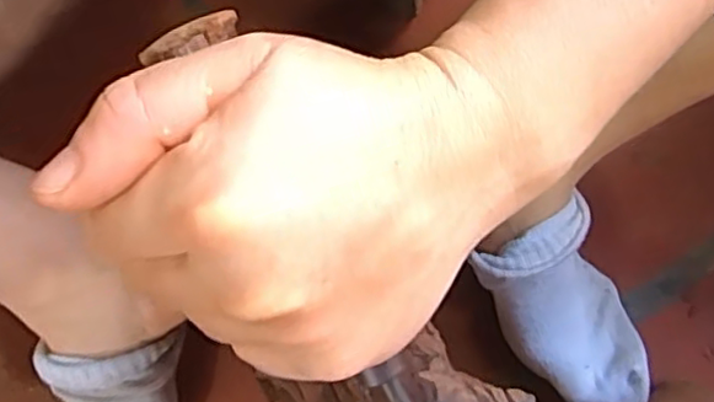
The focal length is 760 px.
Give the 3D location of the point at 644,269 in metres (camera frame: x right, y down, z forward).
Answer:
(0.202, 0.048, 0.516)

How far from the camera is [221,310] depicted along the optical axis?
18.0 cm

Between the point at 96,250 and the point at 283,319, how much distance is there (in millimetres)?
49

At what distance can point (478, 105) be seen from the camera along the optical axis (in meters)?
0.20

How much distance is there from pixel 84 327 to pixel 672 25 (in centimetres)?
35.2

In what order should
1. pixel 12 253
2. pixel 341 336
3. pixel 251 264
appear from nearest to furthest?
pixel 251 264 → pixel 341 336 → pixel 12 253

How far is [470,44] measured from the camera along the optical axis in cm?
20.2

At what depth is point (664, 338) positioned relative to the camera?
500 mm

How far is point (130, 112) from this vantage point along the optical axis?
181 mm

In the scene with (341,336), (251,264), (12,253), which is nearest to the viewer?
(251,264)

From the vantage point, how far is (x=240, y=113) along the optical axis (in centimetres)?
17.7

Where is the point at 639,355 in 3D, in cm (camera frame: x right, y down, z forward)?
(17.9, 9.8, 46.9)

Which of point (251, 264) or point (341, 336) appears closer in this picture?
point (251, 264)

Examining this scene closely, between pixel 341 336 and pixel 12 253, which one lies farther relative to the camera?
pixel 12 253

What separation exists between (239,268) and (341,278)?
2.5 centimetres

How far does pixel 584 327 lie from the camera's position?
0.47 m

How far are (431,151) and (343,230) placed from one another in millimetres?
32

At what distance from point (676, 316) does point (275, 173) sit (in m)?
0.41

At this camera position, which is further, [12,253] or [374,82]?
[12,253]

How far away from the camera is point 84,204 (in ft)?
0.60

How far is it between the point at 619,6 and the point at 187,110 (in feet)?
0.38

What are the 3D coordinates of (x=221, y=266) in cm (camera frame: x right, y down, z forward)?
(-2.8, 1.4, 17.2)

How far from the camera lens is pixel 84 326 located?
442 mm
